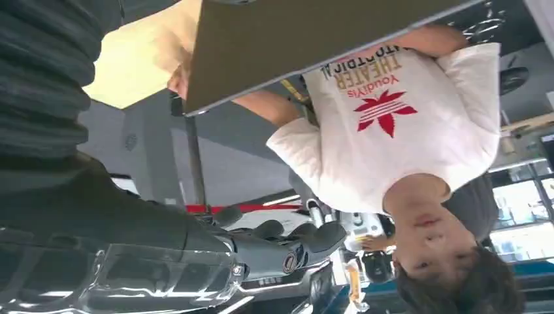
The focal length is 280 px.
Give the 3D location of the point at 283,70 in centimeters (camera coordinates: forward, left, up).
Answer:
(26.3, -0.6, 8.3)

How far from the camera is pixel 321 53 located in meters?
0.248

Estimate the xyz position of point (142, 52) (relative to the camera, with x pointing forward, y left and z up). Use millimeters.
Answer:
(550, 264, 209)

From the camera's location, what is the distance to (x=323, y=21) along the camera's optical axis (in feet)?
0.868

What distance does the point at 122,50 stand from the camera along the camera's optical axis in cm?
53.2

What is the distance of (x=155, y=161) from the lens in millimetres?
1503

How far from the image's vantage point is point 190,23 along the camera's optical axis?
0.504 meters

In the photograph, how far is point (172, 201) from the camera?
4.910 ft

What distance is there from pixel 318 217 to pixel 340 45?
2.079 m

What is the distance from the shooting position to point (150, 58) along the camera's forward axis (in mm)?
572

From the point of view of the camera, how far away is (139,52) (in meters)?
0.547
